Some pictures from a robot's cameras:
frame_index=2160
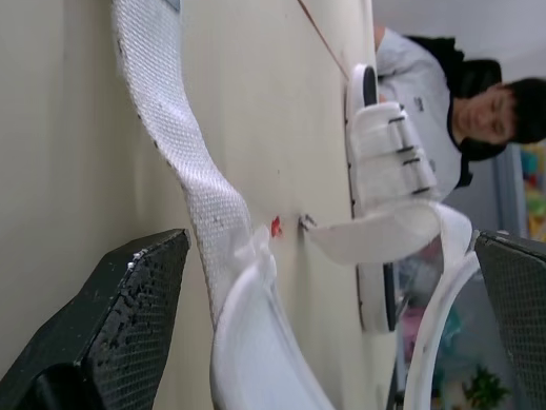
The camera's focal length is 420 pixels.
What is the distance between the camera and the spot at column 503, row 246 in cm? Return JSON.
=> {"result_cm": 9}
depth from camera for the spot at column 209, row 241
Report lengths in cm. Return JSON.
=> {"result_cm": 9}
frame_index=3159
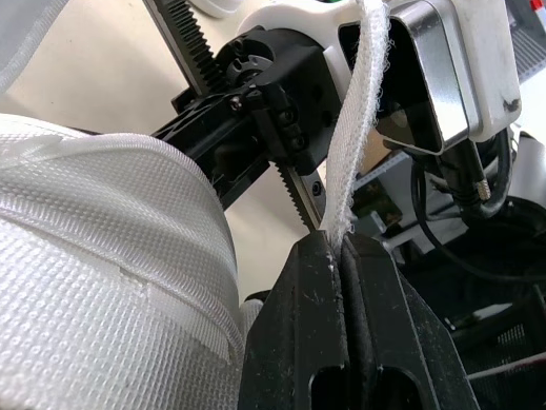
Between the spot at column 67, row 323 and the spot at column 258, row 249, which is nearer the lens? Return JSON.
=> {"result": "spot at column 67, row 323"}
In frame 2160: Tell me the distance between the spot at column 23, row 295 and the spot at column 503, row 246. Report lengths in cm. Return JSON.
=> {"result_cm": 9}
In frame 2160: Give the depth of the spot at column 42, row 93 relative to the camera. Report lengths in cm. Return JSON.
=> {"result_cm": 8}
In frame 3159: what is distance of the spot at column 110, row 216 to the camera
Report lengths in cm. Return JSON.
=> {"result_cm": 9}
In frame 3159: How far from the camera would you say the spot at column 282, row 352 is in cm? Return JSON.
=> {"result_cm": 6}
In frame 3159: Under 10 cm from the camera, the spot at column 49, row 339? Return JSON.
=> {"result": true}
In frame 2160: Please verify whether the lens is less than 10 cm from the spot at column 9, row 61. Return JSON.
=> {"result": true}
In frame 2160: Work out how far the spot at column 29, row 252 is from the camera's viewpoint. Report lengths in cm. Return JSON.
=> {"result_cm": 7}
